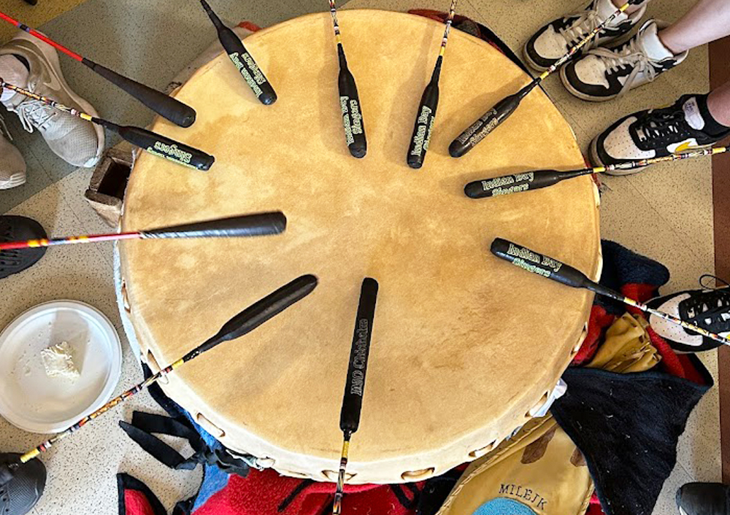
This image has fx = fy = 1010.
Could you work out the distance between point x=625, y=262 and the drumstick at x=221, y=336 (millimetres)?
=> 1047 millimetres
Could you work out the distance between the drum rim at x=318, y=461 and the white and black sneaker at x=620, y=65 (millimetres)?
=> 1270 millimetres
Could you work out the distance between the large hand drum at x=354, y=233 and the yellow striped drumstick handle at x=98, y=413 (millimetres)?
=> 458 millimetres
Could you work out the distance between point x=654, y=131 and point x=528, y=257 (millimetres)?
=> 815 millimetres
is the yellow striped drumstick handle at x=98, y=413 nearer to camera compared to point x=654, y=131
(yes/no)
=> yes
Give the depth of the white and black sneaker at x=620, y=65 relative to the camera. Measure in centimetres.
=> 227.4 centimetres
